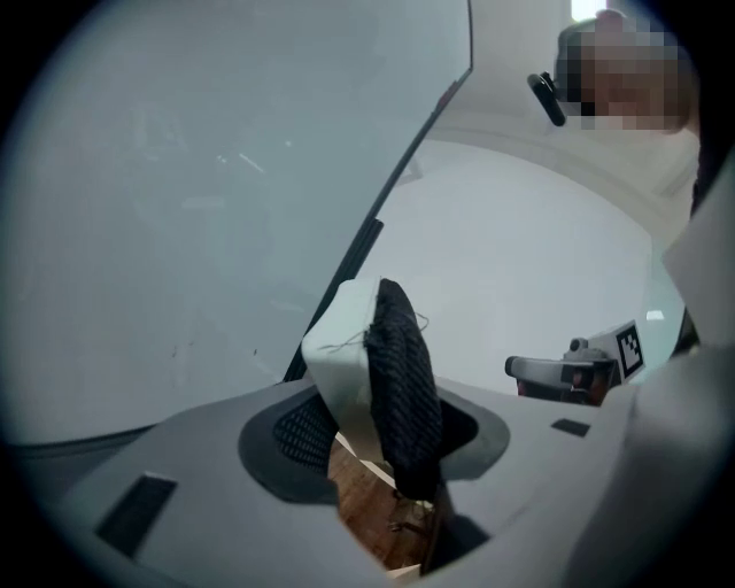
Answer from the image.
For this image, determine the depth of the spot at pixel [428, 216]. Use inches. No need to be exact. The spot at pixel [428, 216] has a depth from the camera of 47 inches.
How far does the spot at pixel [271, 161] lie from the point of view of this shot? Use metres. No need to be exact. Looking through the camera, the spot at pixel [271, 161] is about 0.10 metres away.
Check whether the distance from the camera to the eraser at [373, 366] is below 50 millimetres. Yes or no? no
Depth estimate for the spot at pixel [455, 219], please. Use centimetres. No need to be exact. Looking through the camera, the spot at pixel [455, 219] is about 109 centimetres away.
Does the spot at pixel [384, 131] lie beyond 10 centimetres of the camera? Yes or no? yes
